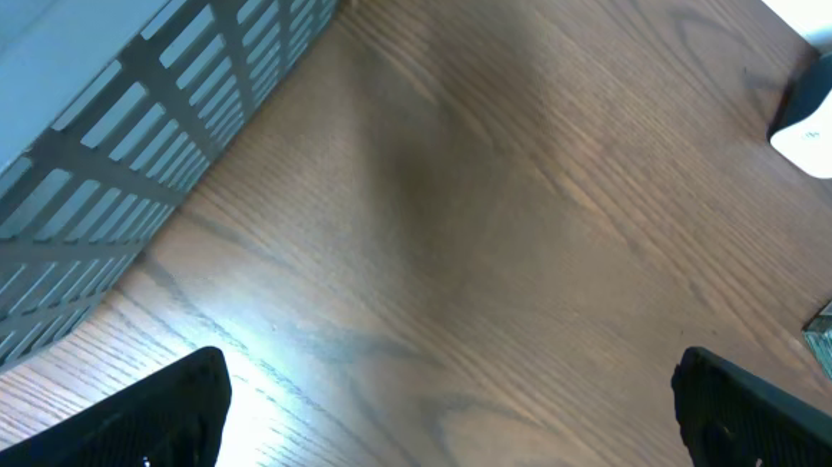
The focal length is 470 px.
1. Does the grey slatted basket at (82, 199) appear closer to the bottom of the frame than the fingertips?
no
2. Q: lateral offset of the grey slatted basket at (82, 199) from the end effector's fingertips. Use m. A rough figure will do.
left 0.15
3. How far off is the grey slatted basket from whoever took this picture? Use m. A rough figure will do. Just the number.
0.18
